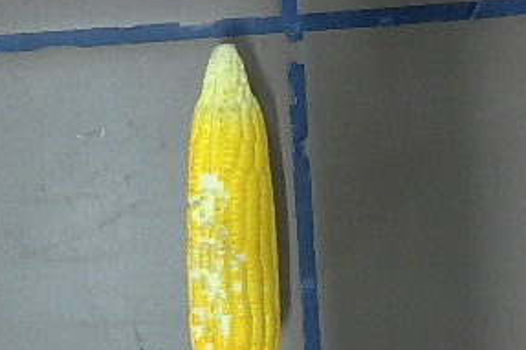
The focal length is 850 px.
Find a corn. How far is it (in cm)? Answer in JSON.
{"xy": [235, 303], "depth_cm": 47.2}
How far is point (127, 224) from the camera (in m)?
0.506
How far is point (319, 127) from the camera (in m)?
0.495
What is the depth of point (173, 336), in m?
0.521
